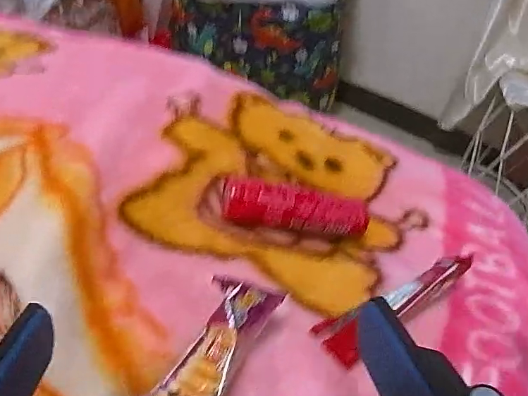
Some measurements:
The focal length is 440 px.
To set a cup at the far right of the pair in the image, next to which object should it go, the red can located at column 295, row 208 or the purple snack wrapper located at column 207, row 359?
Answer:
The red can.
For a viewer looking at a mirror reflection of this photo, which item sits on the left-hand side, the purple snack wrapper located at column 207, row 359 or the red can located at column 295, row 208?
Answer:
The red can.
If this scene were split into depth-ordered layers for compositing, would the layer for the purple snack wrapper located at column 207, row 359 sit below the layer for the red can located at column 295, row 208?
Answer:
No.
